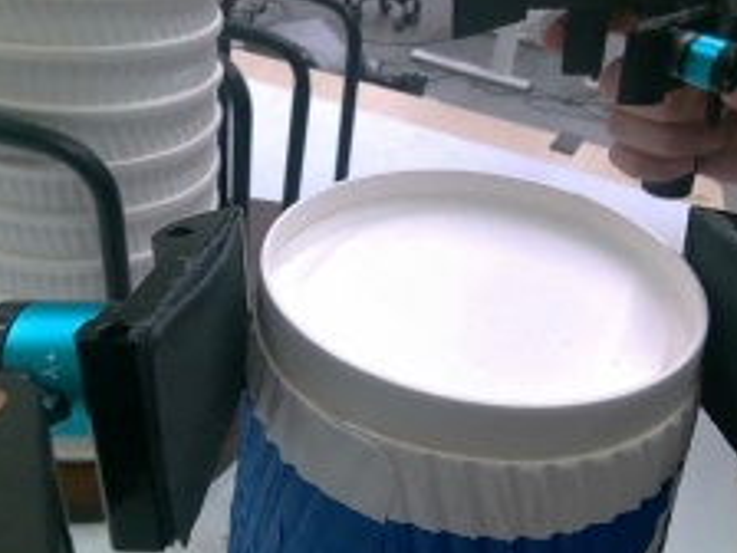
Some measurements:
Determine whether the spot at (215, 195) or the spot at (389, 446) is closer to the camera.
Pretty sure it's the spot at (389, 446).
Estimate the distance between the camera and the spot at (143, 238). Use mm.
That's 199 mm.
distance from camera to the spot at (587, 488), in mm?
Roughly 75 mm.
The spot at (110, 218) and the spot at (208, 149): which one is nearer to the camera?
The spot at (110, 218), I think.
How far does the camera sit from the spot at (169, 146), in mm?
192 mm, roughly.
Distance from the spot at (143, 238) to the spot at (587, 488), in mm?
They're about 154 mm apart.
